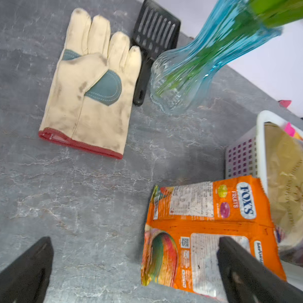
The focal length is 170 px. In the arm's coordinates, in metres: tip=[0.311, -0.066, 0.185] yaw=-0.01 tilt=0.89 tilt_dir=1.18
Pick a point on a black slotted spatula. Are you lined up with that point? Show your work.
Black slotted spatula: pixel (156, 34)
Where the gripper would land if lowered straight down: (83, 225)
Offset right in the image ≈ 0.116 m
Offset up in the image ≈ 0.364 m
Image right, in the arm's axes = (cos(yaw), sin(yaw)) = (cos(-0.01), sin(-0.01)) = (1.000, -0.010)
Image up, in the arm's axes = (-sin(yaw), cos(yaw)) = (0.010, 1.000)
Move = offset right × image right + offset up × image up = 0.116 × (1.000, -0.010) + 0.364 × (0.010, 1.000) = (0.120, 0.363) m
Target = tip + move = (0.311, -0.066) + (0.120, 0.363) = (0.431, 0.297) m
Distance to move = √(0.120² + 0.363²) = 0.382 m
Lined up (within 0.02 m)? 0.382 ≥ 0.02, so no
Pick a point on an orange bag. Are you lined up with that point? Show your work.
Orange bag: pixel (210, 231)
Where the gripper would land if lowered straight down: (83, 225)
Offset right in the image ≈ 0.129 m
Offset up in the image ≈ -0.002 m
Image right, in the arm's axes = (cos(yaw), sin(yaw)) = (cos(-0.01), sin(-0.01)) = (1.000, -0.010)
Image up, in the arm's axes = (-sin(yaw), cos(yaw)) = (0.010, 1.000)
Move = offset right × image right + offset up × image up = 0.129 × (1.000, -0.010) + (-0.002) × (0.010, 1.000) = (0.129, -0.003) m
Target = tip + move = (0.311, -0.066) + (0.129, -0.003) = (0.440, -0.069) m
Distance to move = √(0.129² + (-0.003)²) = 0.129 m
Lined up (within 0.02 m)? 0.129 ≥ 0.02, so no
